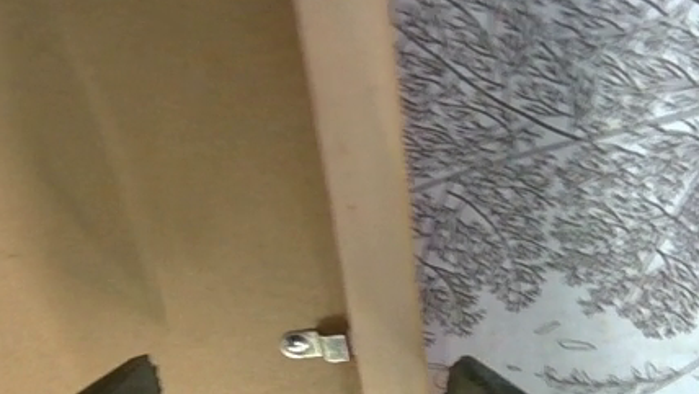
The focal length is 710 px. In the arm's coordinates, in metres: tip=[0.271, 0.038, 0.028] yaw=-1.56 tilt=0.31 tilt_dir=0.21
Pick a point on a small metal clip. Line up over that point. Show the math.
Small metal clip: pixel (304, 342)
Where the gripper would land: (305, 320)
Gap right in the picture ≈ 0.000 m
Gap up in the picture ≈ -0.006 m
Picture right, in the arm's axes = (cos(yaw), sin(yaw)) = (cos(-1.56), sin(-1.56)) = (0.011, -1.000)
Picture up, in the arm's axes = (-sin(yaw), cos(yaw)) = (1.000, 0.011)
Move = gap right * picture right + gap up * picture up = 0.000 * (0.011, -1.000) + (-0.006) * (1.000, 0.011) = (-0.006, 0.000) m
New position = tip + move = (0.271, 0.038) + (-0.006, 0.000) = (0.265, 0.038) m
Length of the move = sqrt((-0.006)^2 + 0.000^2) = 0.006 m
Already lined up (within 0.02 m)? 0.006 < 0.02, so yes
